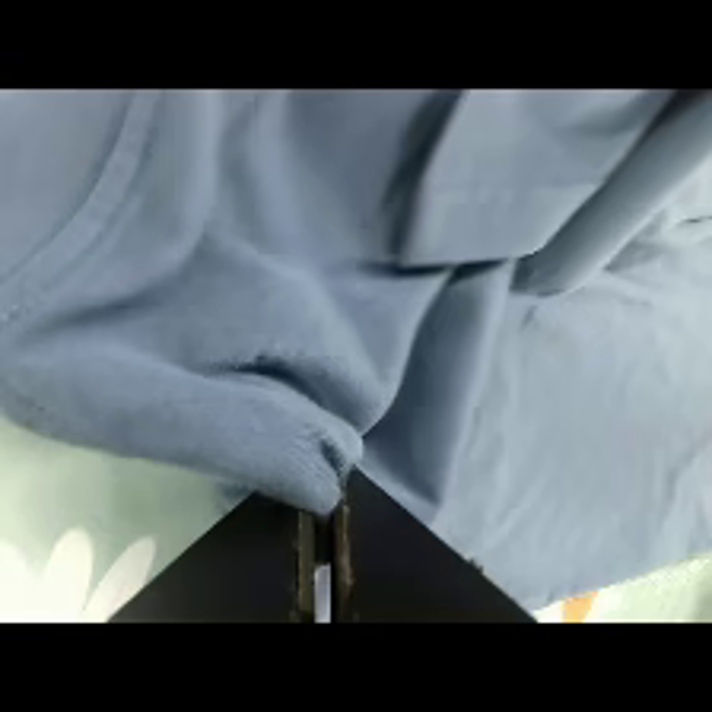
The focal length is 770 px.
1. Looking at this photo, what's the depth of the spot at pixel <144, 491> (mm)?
About 207 millimeters
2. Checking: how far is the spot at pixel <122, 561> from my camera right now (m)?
About 0.208 meters
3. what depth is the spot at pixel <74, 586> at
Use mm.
About 199 millimeters
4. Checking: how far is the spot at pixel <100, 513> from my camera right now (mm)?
About 200 millimeters
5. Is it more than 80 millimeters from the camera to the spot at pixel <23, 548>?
Yep
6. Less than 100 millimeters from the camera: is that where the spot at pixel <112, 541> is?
Nope
